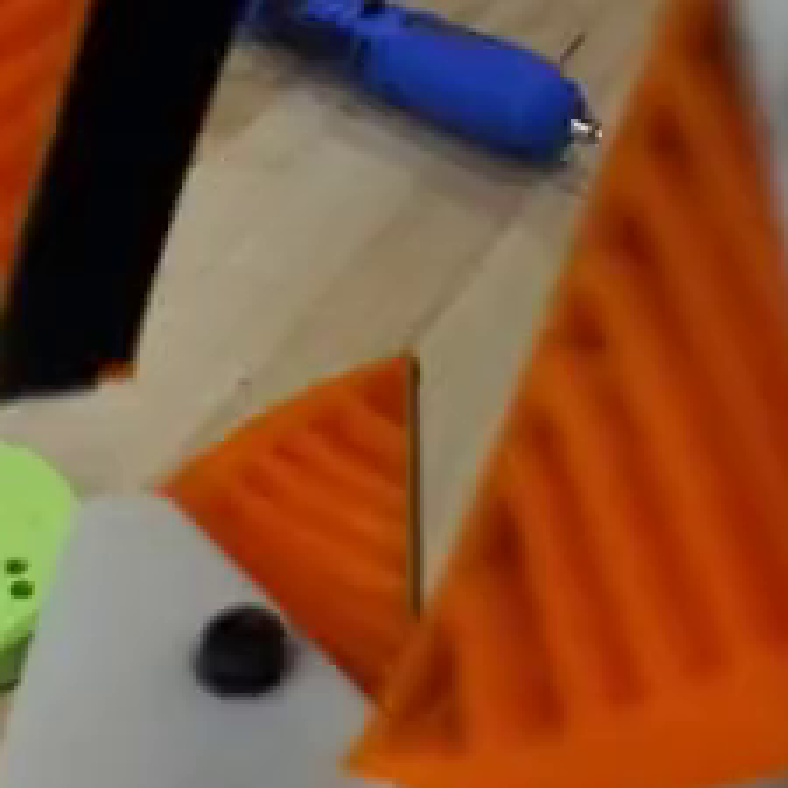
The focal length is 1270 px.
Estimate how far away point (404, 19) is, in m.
0.599
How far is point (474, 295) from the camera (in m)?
0.496
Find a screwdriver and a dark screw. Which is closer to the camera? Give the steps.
Screwdriver: at (446, 75), depth: about 57.5 cm
Dark screw: at (246, 653), depth: about 11.0 cm
Compare the depths: 11.0 < 57.5
Closer: dark screw
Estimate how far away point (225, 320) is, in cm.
47.2
